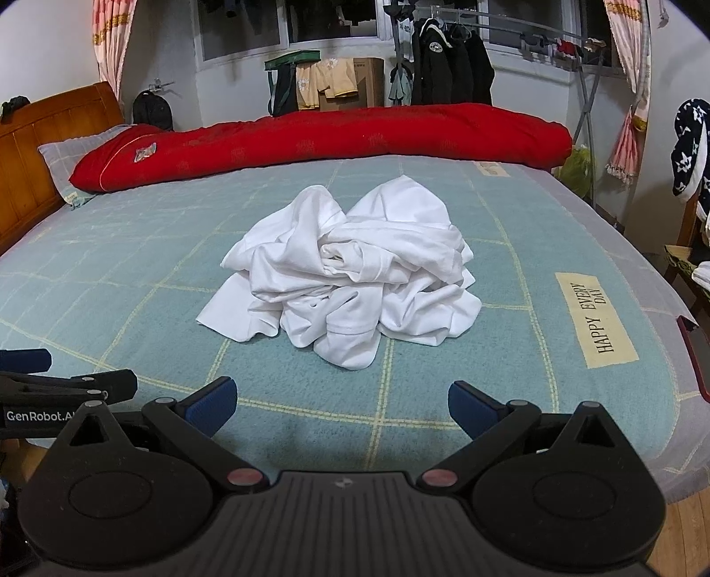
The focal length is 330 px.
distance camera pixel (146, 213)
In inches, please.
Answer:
It's about 26.2in away.
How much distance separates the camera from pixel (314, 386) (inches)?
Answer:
Around 10.4in.
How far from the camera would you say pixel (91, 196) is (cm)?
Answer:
It's 97.8cm away.
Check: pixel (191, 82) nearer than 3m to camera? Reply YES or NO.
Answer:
YES.
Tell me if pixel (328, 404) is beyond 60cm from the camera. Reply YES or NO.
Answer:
NO.
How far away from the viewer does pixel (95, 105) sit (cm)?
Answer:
Pixel (95, 105) sits about 109.2cm away.
